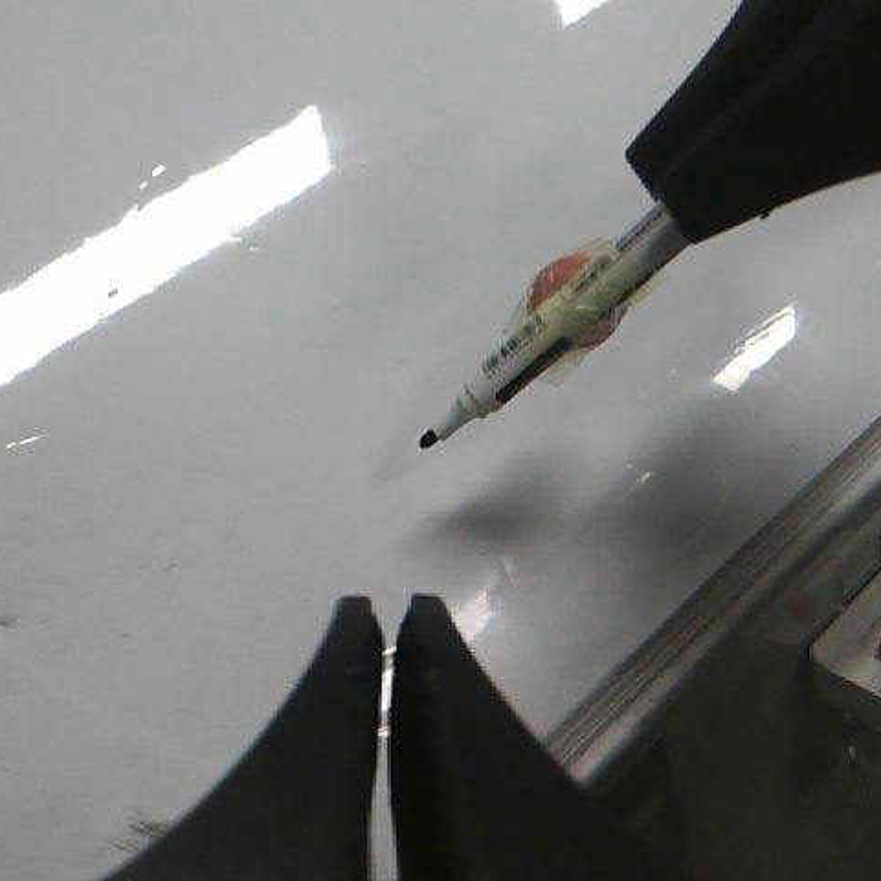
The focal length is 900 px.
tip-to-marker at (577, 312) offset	right: 5.4cm, up: 0.9cm and forward: 14.0cm
